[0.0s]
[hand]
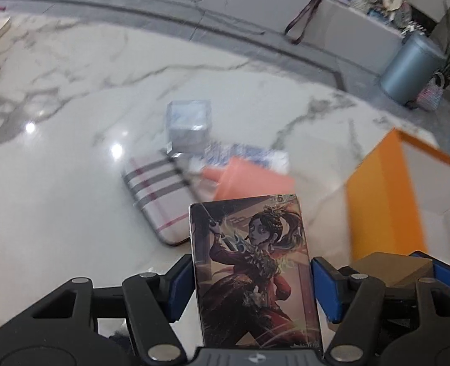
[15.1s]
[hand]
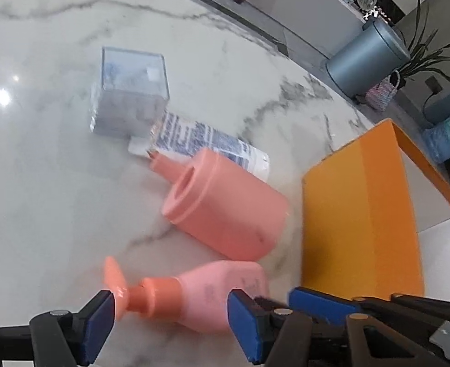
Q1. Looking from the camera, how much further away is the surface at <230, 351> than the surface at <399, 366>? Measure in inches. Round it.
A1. 6 in

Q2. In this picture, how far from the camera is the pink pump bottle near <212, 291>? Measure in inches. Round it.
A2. 8 in

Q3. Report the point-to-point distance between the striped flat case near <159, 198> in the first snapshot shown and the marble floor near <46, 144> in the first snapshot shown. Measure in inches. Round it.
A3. 6 in

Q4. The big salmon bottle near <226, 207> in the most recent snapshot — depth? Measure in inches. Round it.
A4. 8 in

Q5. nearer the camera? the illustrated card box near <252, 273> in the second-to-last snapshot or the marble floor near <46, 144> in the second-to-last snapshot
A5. The illustrated card box

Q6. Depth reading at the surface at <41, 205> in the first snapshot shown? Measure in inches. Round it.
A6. 11 in

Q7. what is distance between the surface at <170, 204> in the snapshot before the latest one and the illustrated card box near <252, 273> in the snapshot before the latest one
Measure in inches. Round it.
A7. 7 in

